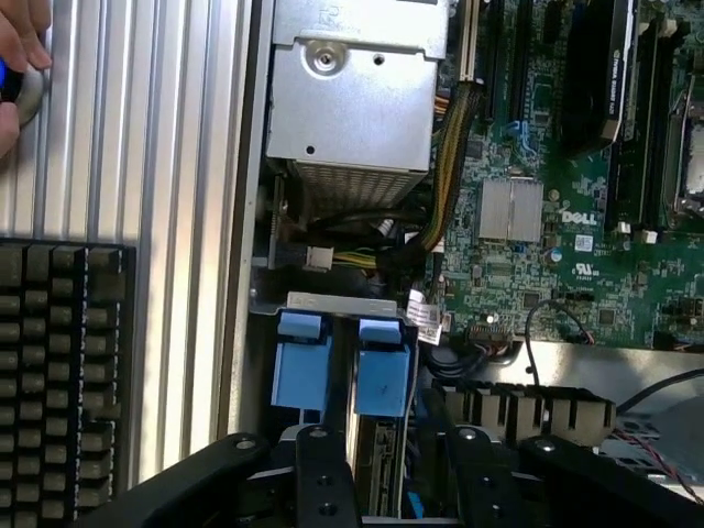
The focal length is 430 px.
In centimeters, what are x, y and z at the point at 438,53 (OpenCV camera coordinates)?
(3.3, -8.3, 16.5)

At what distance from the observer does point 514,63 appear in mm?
314

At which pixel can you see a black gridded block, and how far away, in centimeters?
[61, 374], 29.5 centimeters

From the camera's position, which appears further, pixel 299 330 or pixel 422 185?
pixel 422 185

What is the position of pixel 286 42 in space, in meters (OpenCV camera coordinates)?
(-0.025, -0.086, 0.163)

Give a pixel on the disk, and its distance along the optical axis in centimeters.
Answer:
(383,380), 17.7 centimeters

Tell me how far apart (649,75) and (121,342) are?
1.392 ft

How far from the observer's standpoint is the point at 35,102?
0.321 m

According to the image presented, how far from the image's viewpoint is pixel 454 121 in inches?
9.14

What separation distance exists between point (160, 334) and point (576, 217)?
12.93 inches

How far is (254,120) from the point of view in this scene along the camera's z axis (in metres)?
0.160

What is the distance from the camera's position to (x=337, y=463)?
3.70 inches

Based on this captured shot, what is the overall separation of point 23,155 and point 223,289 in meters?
0.184

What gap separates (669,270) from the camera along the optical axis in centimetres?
32.2

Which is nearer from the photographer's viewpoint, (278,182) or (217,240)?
(278,182)

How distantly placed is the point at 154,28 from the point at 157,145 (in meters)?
0.091

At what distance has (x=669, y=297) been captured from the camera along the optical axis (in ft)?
1.056

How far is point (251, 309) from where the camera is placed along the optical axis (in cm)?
17.1

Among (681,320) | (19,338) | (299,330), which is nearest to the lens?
(299,330)
